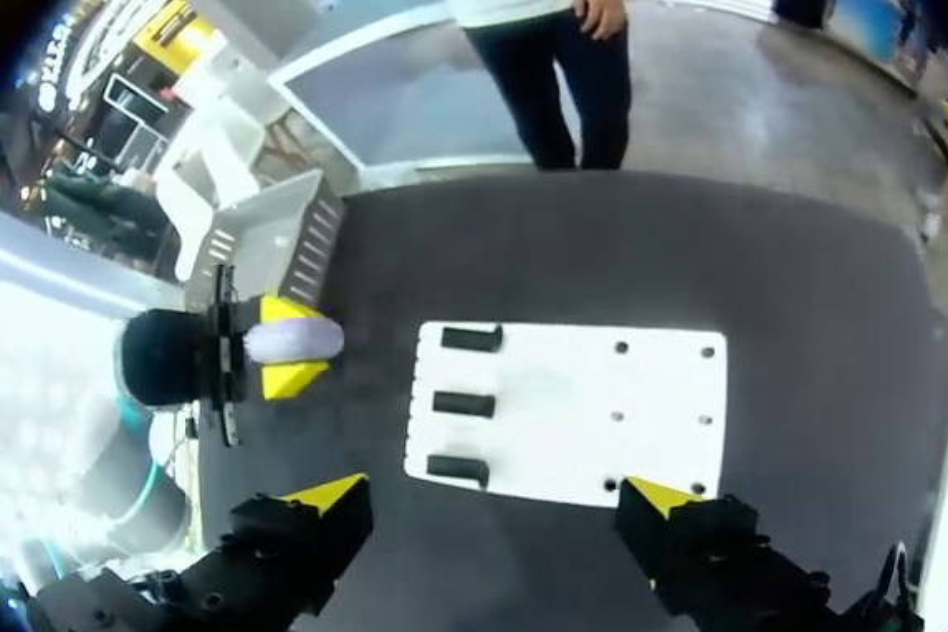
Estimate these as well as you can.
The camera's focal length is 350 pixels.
(1) For my lab report, what is the width of the white board at <589, 416>? Report lengths in cm. Digits only.
Solution: 15.7
(2) Please report the distance between the lens and the white board at <589, 416>. Report lengths in cm. Digits only.
Solution: 29.4
